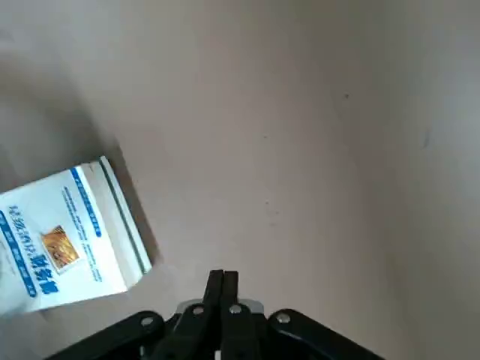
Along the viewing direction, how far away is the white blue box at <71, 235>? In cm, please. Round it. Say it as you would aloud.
Thirty-six centimetres
